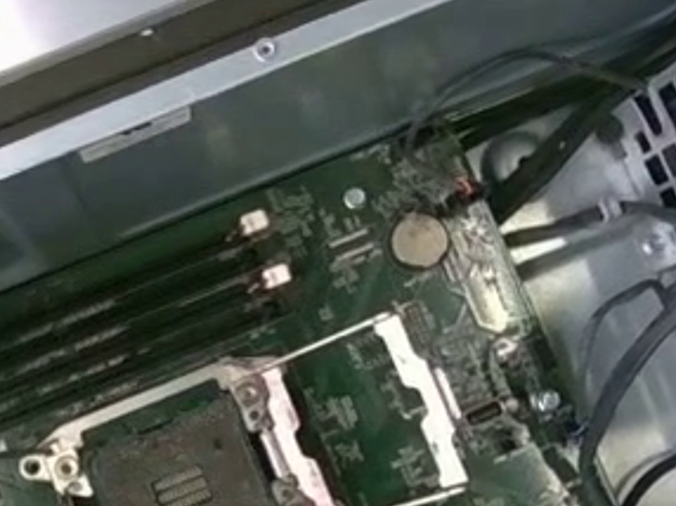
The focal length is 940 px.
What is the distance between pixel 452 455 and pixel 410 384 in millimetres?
44

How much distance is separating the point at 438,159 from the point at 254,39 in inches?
6.60

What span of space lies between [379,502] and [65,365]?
0.404 feet

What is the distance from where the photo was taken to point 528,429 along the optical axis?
34.8 centimetres

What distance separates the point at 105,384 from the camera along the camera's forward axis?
0.33 meters

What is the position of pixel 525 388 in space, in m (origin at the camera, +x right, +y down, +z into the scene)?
(0.067, 0.050, 0.351)

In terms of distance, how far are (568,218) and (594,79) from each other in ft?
0.18

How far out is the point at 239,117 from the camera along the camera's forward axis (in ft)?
0.85

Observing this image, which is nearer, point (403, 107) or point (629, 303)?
point (403, 107)

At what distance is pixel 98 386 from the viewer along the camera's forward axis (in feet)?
1.07

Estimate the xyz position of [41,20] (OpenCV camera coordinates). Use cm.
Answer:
(-11.8, -9.4, 37.2)

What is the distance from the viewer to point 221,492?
12.79 inches

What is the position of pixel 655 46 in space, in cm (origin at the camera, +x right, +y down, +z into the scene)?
(10.9, -7.1, 35.9)

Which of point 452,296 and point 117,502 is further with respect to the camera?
point 452,296

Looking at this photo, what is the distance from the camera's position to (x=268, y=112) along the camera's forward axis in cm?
26.3

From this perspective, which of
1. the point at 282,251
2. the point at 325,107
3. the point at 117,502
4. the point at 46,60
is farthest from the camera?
the point at 46,60

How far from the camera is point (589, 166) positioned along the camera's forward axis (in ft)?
1.27

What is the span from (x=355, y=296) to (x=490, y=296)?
0.05m

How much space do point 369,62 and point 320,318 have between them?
123 mm

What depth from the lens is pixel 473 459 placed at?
344mm

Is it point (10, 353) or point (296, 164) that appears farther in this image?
point (296, 164)

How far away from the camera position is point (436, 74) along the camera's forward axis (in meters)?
0.30

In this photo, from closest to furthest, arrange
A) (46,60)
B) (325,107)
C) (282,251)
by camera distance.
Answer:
(325,107)
(282,251)
(46,60)
